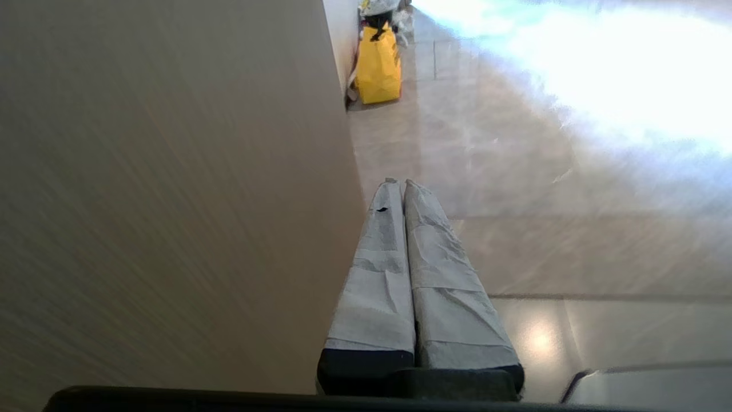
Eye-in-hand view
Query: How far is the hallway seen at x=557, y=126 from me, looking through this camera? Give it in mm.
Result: 1276
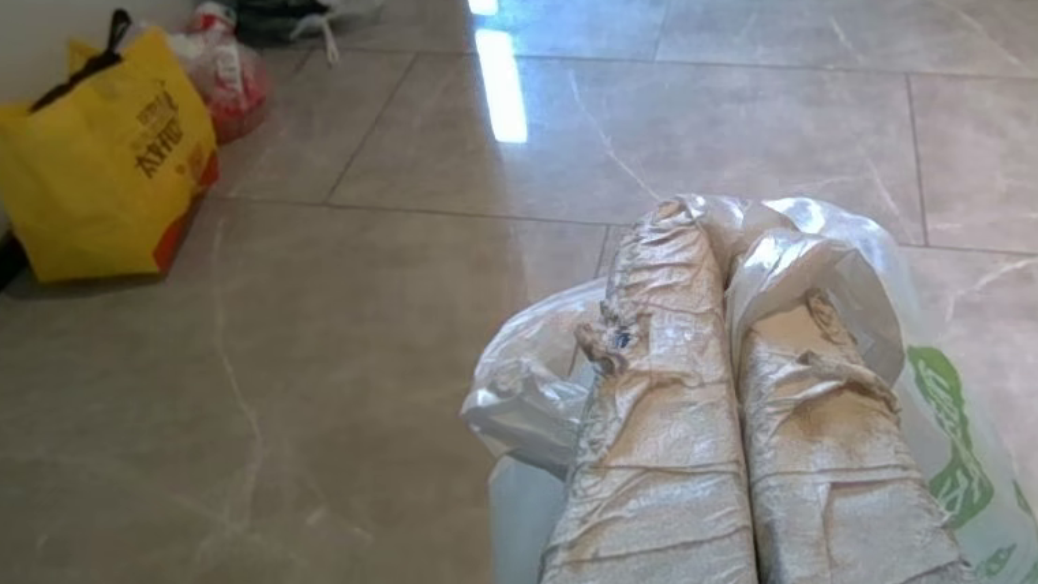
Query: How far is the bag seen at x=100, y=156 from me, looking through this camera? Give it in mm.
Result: 1044
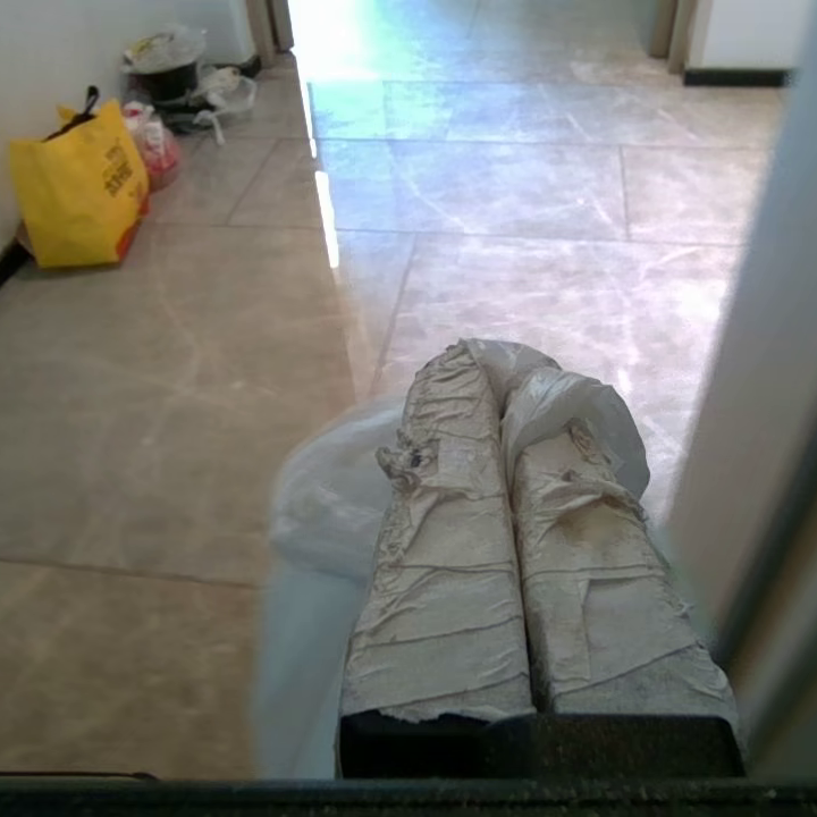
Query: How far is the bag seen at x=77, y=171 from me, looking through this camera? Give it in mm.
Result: 1311
